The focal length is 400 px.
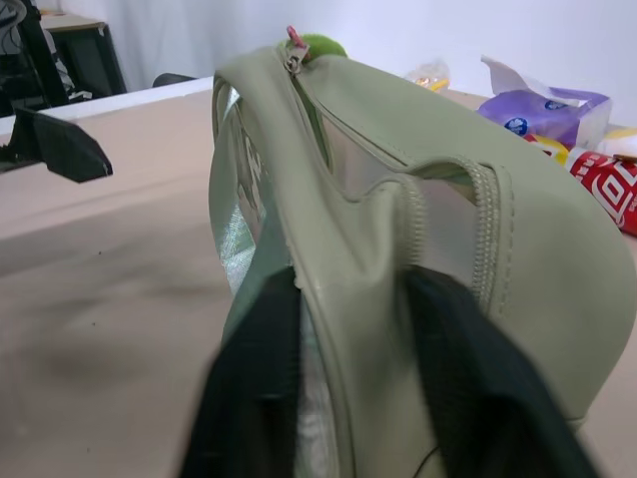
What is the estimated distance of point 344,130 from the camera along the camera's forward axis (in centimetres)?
13.5

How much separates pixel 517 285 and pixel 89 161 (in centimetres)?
19.0

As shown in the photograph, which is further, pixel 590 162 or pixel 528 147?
pixel 590 162

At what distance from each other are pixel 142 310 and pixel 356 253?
0.238 metres

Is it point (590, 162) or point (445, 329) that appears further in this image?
point (590, 162)

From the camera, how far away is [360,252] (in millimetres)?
89

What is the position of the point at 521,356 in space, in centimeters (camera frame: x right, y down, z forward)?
(3.4, 2.0, 6.6)

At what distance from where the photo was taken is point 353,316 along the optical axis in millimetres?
81

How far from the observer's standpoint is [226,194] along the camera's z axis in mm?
207

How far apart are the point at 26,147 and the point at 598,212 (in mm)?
242

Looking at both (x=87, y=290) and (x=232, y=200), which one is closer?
(x=232, y=200)

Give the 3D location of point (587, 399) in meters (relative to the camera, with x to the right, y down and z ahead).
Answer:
(0.073, 0.044, 0.107)

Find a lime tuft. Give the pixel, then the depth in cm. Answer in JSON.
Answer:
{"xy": [321, 43], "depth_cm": 17.4}

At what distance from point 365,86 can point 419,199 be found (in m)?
0.073

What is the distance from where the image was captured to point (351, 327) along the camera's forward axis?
8.0cm

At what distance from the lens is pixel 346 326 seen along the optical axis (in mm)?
79

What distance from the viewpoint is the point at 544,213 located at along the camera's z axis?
0.092 meters

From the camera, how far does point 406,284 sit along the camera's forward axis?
0.287 ft
